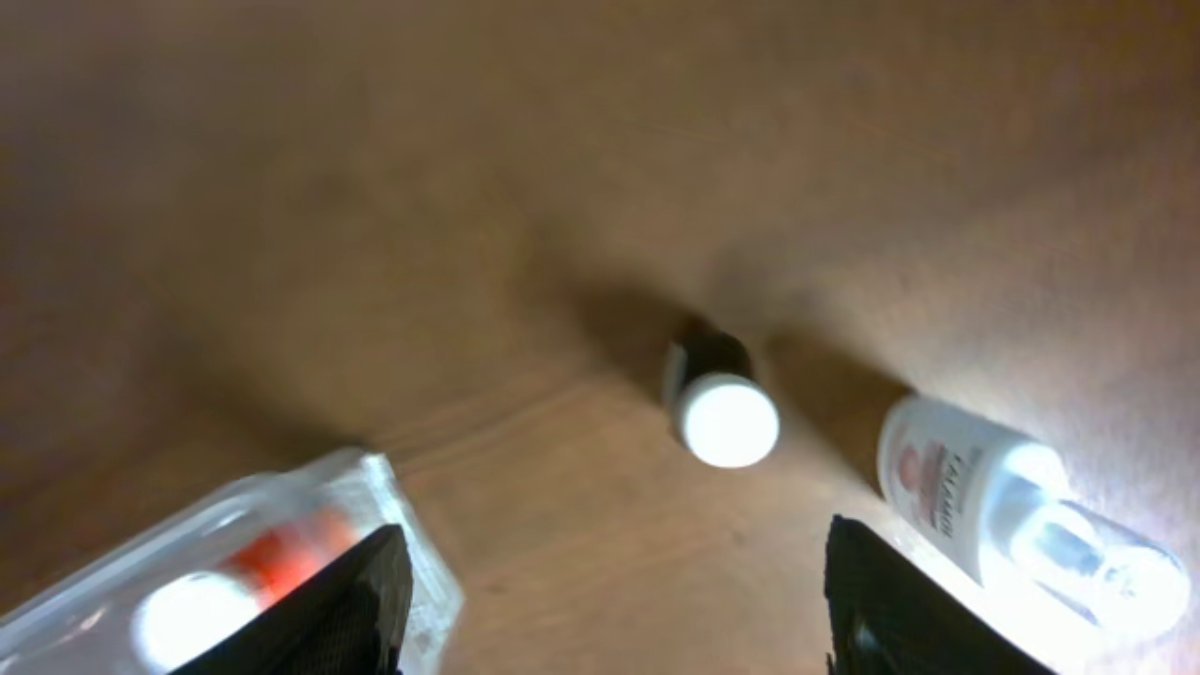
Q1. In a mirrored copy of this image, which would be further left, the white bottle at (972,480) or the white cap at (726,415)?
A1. the white bottle

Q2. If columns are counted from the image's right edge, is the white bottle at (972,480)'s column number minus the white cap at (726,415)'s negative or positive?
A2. negative

